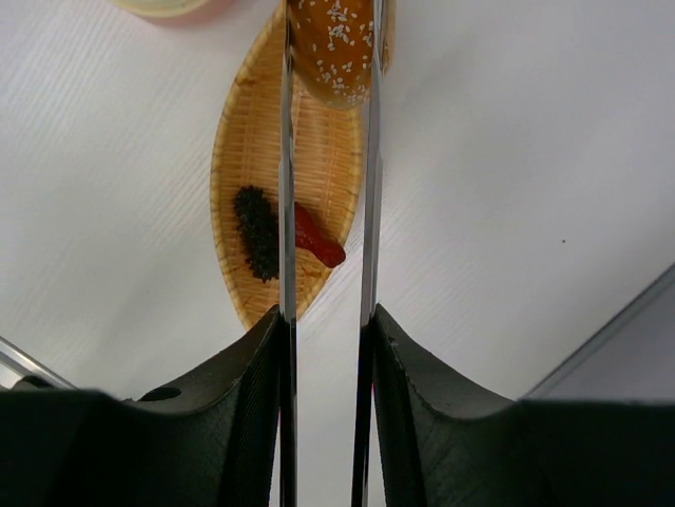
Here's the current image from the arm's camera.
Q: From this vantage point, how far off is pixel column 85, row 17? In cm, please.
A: Roughly 29.3 cm.
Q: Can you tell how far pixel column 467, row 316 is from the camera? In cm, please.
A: 35.7 cm or so.
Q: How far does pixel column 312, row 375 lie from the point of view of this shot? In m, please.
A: That's 0.372 m.
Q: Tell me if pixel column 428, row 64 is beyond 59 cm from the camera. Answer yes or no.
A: No
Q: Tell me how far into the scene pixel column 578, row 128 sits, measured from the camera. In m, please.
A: Roughly 0.315 m.
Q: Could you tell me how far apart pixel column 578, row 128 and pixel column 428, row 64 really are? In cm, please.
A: About 12.6 cm.
